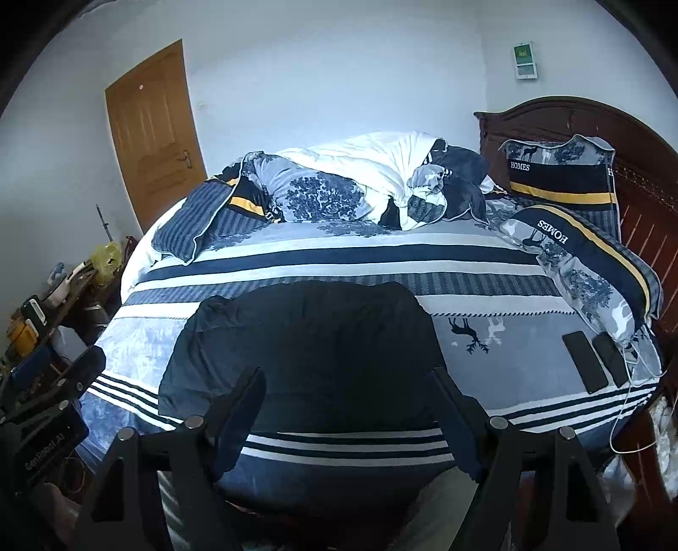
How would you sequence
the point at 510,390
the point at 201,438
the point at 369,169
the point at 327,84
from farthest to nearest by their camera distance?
the point at 327,84, the point at 369,169, the point at 510,390, the point at 201,438

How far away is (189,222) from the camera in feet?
3.102

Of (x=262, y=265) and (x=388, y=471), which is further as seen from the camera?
(x=262, y=265)

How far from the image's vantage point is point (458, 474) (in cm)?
28.1

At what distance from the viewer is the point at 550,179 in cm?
77.2

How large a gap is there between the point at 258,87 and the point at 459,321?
211.5 centimetres

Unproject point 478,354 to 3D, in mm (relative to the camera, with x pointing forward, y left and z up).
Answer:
(457, -267, -108)

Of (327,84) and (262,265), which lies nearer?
(262,265)

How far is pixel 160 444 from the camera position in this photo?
0.063m

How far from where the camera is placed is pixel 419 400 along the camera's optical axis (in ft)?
1.203

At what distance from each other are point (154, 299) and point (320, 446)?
0.801 meters

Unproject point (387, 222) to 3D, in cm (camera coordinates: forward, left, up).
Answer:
(93.1, -16.2, 28.3)

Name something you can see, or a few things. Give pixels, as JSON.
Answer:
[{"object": "wooden headboard", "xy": [593, 127]}]

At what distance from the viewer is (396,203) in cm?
92.6

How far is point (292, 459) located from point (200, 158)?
233.4cm

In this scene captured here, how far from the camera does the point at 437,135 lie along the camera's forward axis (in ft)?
5.646

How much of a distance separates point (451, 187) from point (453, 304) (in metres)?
0.564

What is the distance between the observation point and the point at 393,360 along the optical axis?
399mm
